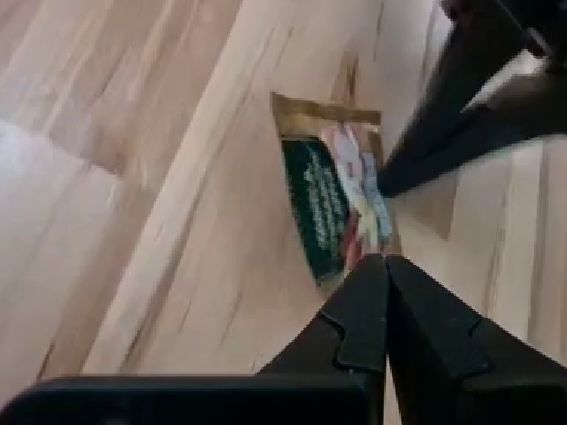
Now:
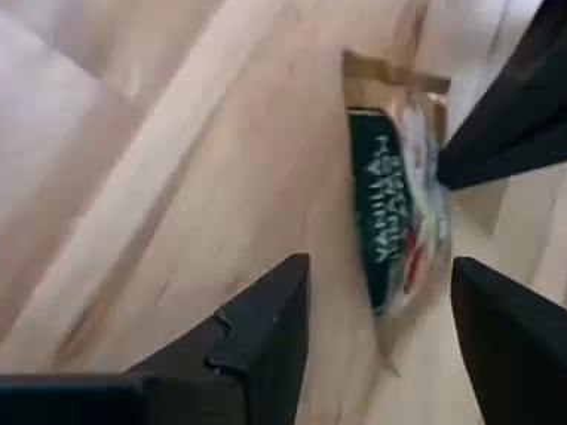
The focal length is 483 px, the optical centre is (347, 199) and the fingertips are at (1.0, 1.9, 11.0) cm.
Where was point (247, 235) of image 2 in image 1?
[241, 261]
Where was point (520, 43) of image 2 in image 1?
[432, 76]
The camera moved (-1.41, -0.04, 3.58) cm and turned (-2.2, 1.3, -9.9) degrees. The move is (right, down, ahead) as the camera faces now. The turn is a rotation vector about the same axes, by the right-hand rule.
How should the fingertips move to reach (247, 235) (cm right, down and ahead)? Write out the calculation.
Same point in image 1: (241, 261)
Lens distortion: small
With the camera's turn undone = (241, 261) rotated by (2.2, -1.3, 9.9) degrees = (222, 223)
Parallax in x = 222 - 247 = -25 px
Pixels from centre = 222 - 347 = -125 px
Depth = (focal length × move right - pixels from centre × move ahead) / parallax = (483 × (-1.41) - (-125) × 3.58) / (-25) = (-681.03 - (-447.5)) / (-25) = -233.53 / (-25) = 9.3 cm
Right of the camera = (x - centre x) × depth / focal length = (247 - 347) × 9.3 / 483 = -1.9 cm
Down from the camera = (y - centre y) × depth / focal length = (235 - 199) × 9.3 / 483 = 0.7 cm
Offset = (right, down, depth) - fingertips = (-1.9, 0.7, 9.3) - (1.0, 1.9, 11.0) = (-2.9, -1.2, -1.7) cm
Would the fingertips close on that exact spot? maybe
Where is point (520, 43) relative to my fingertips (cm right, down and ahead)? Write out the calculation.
Same point in image 1: (432, 76)
Lens distortion: small
With the camera's turn undone = (432, 76) rotated by (2.2, -1.3, 9.9) degrees = (443, 72)
Parallax in x = 443 - 520 = -77 px
Pixels from centre = 443 - 347 = 96 px
Depth = (focal length × move right - pixels from centre × move ahead) / parallax = (483 × (-1.41) - 96 × 3.58) / (-77) = (-681.03 - 343.68) / (-77) = -1024.71 / (-77) = 13.3 cm
Right of the camera = (x - centre x) × depth / focal length = (520 - 347) × 13.3 / 483 = 4.8 cm
Down from the camera = (y - centre y) × depth / focal length = (43 - 199) × 13.3 / 483 = -4.3 cm
Offset = (right, down, depth) - fingertips = (4.8, -4.3, 13.3) - (1.0, 1.9, 11.0) = (3.8, -6.2, 2.3) cm
Would the fingertips close on that exact spot? no
